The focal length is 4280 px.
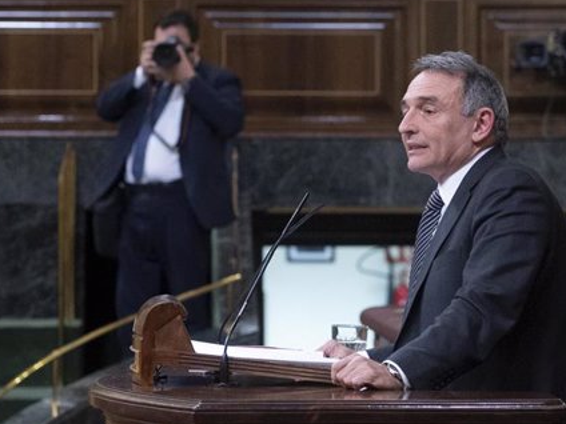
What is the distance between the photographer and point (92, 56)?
54.0 feet

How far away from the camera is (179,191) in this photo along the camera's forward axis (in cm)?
1406

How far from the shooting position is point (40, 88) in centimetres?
1648

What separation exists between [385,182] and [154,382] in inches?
386

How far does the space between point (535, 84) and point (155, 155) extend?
2.69 meters

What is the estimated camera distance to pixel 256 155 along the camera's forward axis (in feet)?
53.5

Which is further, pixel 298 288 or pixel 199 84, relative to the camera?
pixel 298 288

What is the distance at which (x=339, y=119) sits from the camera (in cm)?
1651

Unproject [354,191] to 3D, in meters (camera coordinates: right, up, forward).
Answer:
(0.27, 0.08, 16.25)

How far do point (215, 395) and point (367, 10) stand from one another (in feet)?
34.9

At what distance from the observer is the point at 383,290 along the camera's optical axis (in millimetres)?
20248

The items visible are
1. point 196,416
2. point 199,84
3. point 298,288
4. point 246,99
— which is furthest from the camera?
point 298,288

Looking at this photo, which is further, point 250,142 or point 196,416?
point 250,142

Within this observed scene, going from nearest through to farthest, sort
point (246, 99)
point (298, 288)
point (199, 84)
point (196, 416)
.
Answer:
point (196, 416), point (199, 84), point (246, 99), point (298, 288)

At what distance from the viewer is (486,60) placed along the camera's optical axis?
16605 mm

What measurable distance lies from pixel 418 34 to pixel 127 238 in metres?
2.70

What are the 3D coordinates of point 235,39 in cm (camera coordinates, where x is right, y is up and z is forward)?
(-18, 67, 1656)

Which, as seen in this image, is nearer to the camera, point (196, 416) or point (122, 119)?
point (196, 416)

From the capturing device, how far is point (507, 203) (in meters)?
6.44

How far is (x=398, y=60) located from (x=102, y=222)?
2.47 meters

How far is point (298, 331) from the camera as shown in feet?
65.8

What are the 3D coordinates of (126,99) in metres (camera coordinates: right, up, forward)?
(-0.53, 0.38, 14.37)

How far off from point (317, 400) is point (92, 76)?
1059 cm
